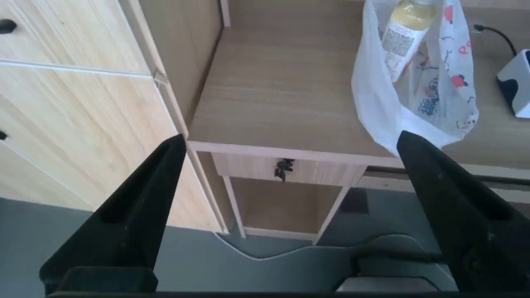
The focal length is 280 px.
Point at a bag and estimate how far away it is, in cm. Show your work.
Pixel: (426, 107)
Endpoints: (352, 81), (473, 68)
Apparent size = sqrt((473 - 352)^2 + (81 - 68)^2) = 122 px
Real size: about 21.2 cm
Distance from the camera = focal length * real size / apparent size = 280 * 21.2 / 122 = 48.7 cm
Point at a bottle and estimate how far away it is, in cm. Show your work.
Pixel: (396, 34)
Endpoints: (386, 26), (419, 44)
Apparent size = sqrt((419 - 386)^2 + (44 - 26)^2) = 38 px
Real size: about 6.2 cm
Distance from the camera = focal length * real size / apparent size = 280 * 6.2 / 38 = 45.7 cm
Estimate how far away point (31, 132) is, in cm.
58.6
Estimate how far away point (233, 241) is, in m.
1.101
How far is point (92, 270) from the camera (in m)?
0.066
